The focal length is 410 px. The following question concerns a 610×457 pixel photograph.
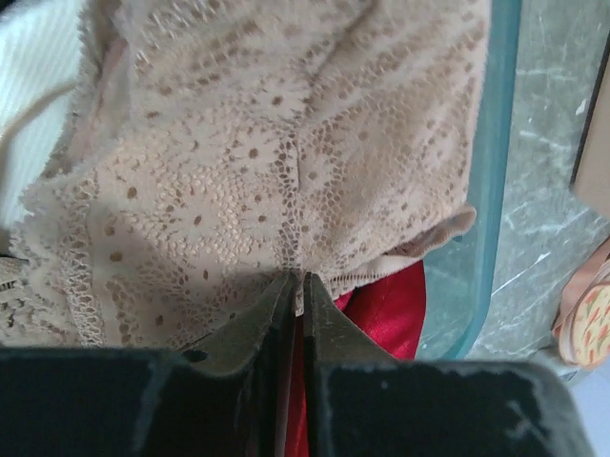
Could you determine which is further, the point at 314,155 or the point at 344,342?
the point at 314,155

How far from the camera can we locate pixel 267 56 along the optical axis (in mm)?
104

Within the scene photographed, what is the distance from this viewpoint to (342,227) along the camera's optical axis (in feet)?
0.457

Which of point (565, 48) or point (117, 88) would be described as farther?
point (565, 48)

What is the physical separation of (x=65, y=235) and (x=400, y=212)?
0.103 meters

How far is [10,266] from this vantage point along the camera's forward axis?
4.05 inches

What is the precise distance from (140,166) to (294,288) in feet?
0.191

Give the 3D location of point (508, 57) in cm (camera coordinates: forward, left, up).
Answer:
(25.4, -12.8, 10.7)

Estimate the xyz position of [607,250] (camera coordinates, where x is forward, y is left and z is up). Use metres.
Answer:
(0.495, -0.376, -0.028)

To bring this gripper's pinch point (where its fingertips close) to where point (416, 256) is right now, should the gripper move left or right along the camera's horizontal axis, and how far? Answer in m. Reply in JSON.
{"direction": "right", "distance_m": 0.047}

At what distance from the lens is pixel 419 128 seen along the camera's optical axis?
12.6 cm

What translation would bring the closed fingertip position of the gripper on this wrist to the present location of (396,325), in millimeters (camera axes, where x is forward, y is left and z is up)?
(37, -43, -26)

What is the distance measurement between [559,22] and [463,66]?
204 mm

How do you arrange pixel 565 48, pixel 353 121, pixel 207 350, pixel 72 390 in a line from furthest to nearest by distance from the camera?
1. pixel 565 48
2. pixel 353 121
3. pixel 207 350
4. pixel 72 390

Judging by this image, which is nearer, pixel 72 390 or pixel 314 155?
pixel 72 390

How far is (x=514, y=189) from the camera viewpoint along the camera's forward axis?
34.2cm

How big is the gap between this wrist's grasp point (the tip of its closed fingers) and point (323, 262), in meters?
0.012

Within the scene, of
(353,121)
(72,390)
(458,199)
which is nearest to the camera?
(72,390)

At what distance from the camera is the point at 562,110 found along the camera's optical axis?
31.4cm

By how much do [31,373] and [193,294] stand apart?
90 mm

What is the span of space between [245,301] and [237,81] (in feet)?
0.222

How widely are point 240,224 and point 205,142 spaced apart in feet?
0.088

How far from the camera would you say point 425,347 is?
0.866 ft

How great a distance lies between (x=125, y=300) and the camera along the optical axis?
0.111m

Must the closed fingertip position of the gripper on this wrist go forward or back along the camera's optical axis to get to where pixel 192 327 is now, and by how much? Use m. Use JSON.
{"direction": "back", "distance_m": 0.023}

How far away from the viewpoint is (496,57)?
247 millimetres

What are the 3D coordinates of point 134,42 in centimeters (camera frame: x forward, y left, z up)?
(9.1, 3.7, 4.1)
